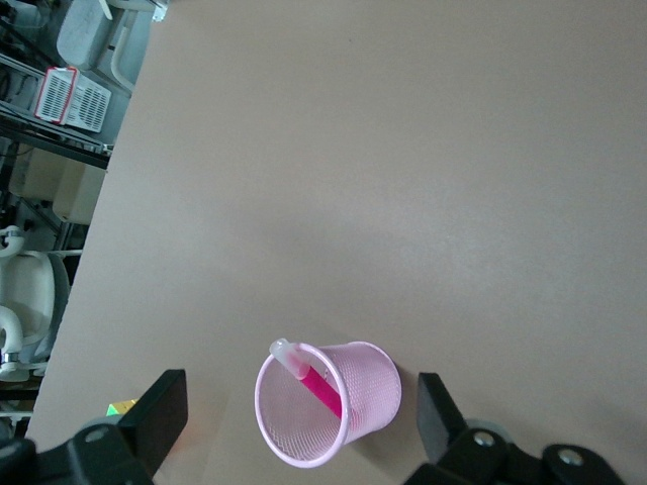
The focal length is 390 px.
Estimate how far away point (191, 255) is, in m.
0.557
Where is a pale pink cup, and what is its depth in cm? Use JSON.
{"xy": [364, 399], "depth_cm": 30.7}
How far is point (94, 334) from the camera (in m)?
0.683
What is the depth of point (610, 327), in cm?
27.3
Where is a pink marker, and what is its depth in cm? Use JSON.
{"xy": [327, 392], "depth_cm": 33.7}
